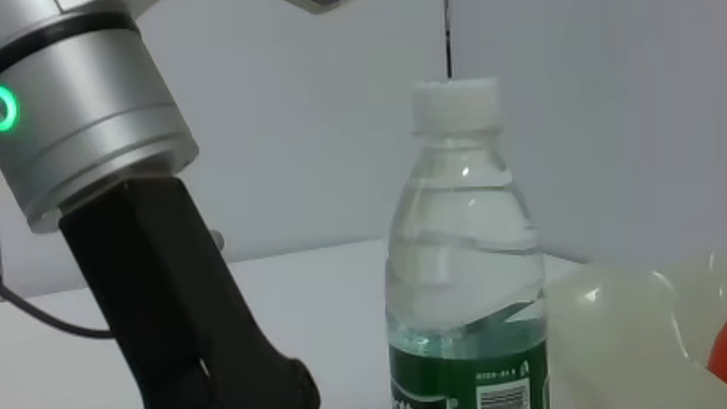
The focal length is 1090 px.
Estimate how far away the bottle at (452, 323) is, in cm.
39.8
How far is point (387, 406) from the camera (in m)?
0.584
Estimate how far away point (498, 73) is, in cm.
94.7
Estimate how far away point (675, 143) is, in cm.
76.9
